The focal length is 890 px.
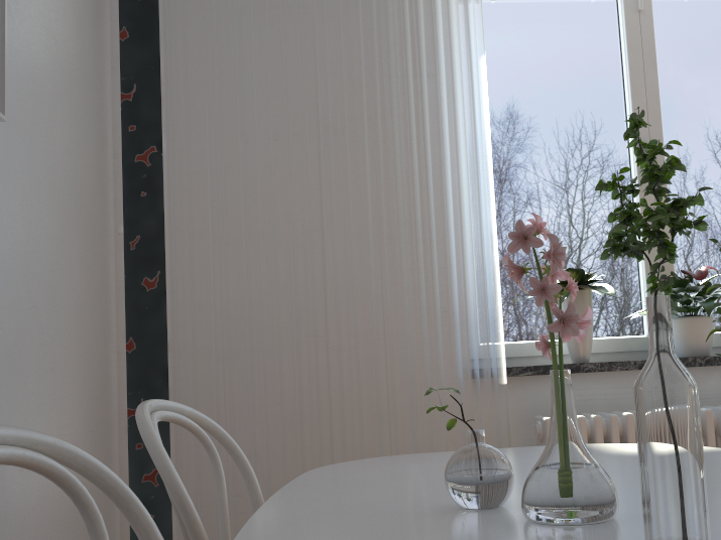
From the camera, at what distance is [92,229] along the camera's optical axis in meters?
2.53

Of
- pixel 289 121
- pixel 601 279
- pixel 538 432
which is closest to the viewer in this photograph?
pixel 538 432

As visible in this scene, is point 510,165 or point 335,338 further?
point 510,165

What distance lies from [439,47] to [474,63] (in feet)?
0.41

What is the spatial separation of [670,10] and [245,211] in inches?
70.2

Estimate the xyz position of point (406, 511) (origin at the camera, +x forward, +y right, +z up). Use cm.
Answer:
(111, 6, -30)

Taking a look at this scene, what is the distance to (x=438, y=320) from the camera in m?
2.80

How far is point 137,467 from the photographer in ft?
9.10

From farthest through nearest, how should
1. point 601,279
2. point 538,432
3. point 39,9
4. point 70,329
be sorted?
point 601,279
point 538,432
point 70,329
point 39,9

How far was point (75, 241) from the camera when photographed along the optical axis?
2.33 metres

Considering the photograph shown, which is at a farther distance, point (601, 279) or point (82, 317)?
point (601, 279)

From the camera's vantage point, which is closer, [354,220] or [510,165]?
[354,220]

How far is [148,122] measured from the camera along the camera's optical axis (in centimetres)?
290

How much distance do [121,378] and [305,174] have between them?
0.85 m

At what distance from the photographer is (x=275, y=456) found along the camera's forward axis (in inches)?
107

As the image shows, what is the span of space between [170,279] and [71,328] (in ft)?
1.79

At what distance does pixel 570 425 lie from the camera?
99 centimetres

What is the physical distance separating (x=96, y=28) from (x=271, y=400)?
4.03 ft

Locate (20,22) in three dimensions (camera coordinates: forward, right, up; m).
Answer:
(1.95, -0.73, 0.53)

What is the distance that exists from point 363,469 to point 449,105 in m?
1.57

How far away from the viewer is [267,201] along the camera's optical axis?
9.18 feet

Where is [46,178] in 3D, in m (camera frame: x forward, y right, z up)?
(2.10, -0.73, 0.21)

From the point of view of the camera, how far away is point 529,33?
3264 mm
